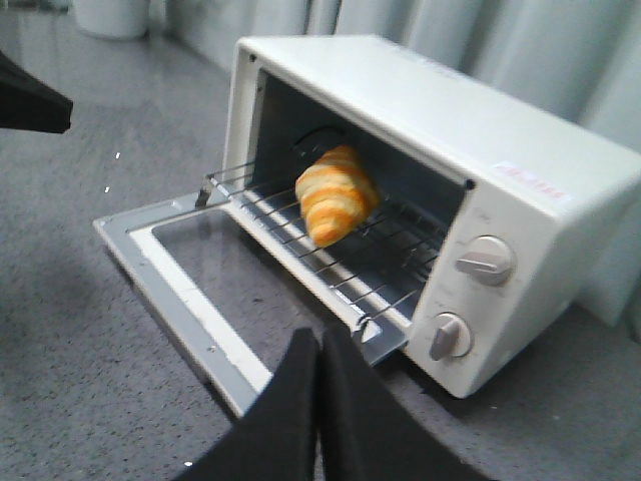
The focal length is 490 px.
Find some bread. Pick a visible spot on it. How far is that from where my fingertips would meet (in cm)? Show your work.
Where the fingertips would meet: pixel (327, 363), depth ≈ 11.7 cm
Bread: pixel (337, 194), depth ≈ 46.4 cm
Ahead = object depth − fingertip depth = 46.4 − 11.7 = 34.7 cm
Right of the fingertips ≈ 1.1 cm
Down from the fingertips ≈ -6.5 cm
Total distance = √(ahead² + right² + down²) = √(34.7² + 1.1² + (-6.5)²) = 35.3 cm
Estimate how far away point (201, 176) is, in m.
0.673
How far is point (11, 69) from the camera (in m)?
0.305
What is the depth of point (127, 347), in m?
0.416
